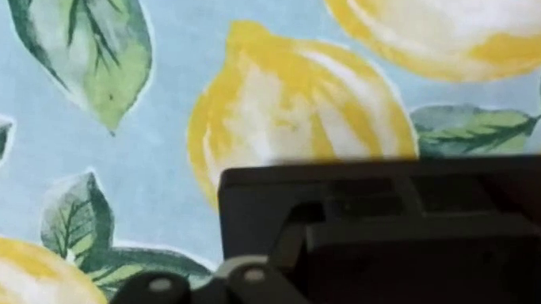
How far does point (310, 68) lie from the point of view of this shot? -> roughly 15.9 cm
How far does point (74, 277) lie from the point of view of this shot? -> roughly 20.0 cm
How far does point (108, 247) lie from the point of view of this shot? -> roughly 19.3 cm
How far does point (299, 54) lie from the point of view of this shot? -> roughly 15.8 cm
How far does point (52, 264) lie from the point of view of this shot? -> roughly 19.8 cm
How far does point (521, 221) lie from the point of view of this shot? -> roughly 13.9 cm
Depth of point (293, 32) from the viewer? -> roughly 15.5 cm
